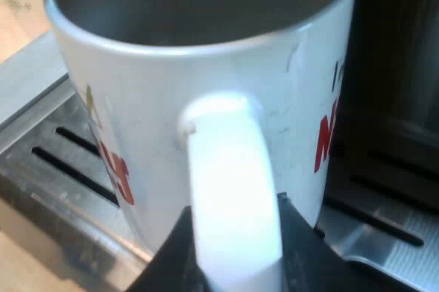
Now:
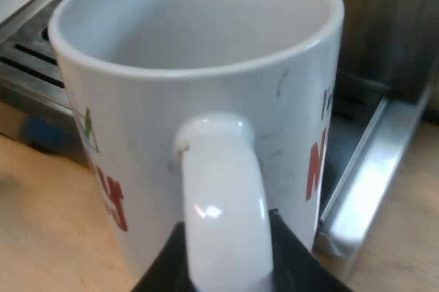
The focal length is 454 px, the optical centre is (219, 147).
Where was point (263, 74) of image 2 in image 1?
moved
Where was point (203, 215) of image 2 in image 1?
moved
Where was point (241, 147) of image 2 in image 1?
moved
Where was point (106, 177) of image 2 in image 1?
moved
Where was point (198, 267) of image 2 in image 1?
moved
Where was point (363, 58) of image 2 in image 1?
out of view
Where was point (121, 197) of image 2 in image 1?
moved
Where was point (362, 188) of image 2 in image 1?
out of view
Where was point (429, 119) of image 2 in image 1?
out of view
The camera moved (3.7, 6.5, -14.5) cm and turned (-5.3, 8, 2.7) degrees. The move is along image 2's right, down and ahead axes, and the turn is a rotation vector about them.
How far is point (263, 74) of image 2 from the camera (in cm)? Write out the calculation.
In image 1: it moved, so can't triangulate
Estimated depth ≈ 11.5 cm
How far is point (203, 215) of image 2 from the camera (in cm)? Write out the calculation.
In image 1: it moved, so can't triangulate
Estimated depth ≈ 8.8 cm
